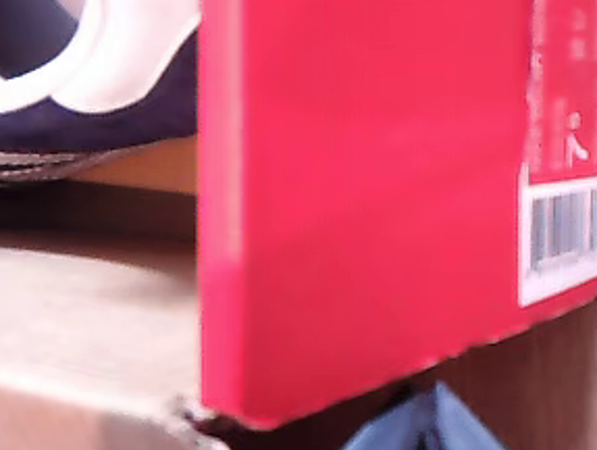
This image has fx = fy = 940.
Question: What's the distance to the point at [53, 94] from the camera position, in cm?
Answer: About 17.2 cm

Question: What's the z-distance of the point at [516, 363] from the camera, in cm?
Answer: About 20.1 cm

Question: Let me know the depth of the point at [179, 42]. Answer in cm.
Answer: About 16.2 cm

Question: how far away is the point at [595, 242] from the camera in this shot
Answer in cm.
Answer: About 17.9 cm

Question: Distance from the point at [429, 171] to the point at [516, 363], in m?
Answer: About 0.093 m

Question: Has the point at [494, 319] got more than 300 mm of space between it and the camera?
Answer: Nope

